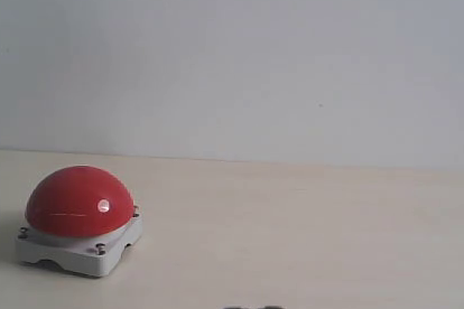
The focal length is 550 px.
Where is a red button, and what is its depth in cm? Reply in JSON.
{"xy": [81, 199], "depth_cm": 45.7}
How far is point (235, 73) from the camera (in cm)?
64.1
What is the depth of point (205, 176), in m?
0.66
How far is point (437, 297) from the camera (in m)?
0.47
